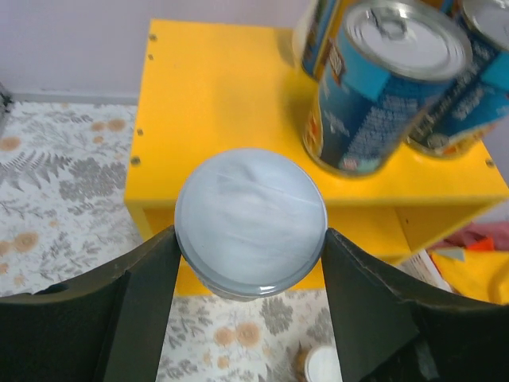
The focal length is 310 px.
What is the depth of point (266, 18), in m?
0.614
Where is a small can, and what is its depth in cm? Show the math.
Position in the image: (398, 53)
Opposite edges: (332, 47), (414, 116)
Size in pixels = √((414 - 332)² + (116 - 47)²) = 107 px
Real size ≈ 7.2 cm
Depth = focal length · real size / size in pixels = 310 · 7.2 / 107 = 20.9 cm
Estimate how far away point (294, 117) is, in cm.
30.2
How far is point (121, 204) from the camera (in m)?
0.608
